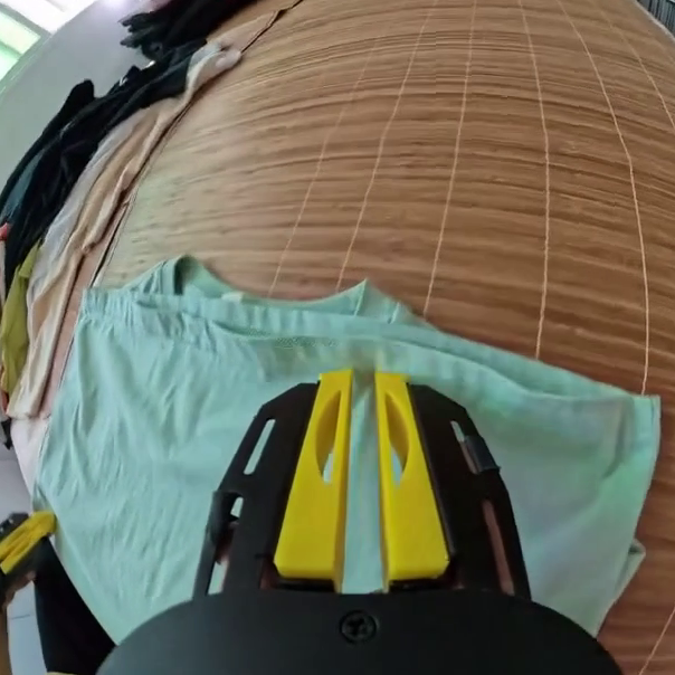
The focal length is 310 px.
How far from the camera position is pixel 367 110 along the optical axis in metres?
0.272

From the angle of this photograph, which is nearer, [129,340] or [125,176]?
[129,340]

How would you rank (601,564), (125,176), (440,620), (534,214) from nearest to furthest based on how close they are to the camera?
(440,620) < (601,564) < (534,214) < (125,176)

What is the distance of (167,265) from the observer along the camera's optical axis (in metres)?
0.290

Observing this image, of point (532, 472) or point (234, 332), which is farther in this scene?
point (234, 332)

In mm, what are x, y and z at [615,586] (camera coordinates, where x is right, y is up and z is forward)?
(141, -120, 82)

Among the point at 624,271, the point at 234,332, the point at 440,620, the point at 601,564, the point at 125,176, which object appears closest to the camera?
the point at 440,620

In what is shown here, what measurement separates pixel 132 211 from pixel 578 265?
545 mm

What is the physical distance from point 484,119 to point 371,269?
0.175m

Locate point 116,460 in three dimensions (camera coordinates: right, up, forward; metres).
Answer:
(-0.226, -0.113, 0.255)

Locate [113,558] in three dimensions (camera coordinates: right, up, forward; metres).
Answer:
(-0.233, -0.204, 0.214)

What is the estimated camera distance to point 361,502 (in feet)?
0.526

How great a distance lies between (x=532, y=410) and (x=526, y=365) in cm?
2.5

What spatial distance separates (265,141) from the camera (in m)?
0.317

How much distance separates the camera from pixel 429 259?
19.9 centimetres

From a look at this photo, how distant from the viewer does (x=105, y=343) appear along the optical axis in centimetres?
31.9

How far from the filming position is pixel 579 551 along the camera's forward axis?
101 millimetres

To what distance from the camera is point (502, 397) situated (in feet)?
0.487

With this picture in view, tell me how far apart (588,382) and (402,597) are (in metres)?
0.154

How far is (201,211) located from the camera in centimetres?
32.0

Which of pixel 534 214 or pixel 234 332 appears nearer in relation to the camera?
pixel 534 214

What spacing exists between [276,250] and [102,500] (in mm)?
304

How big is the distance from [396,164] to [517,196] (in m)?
0.099
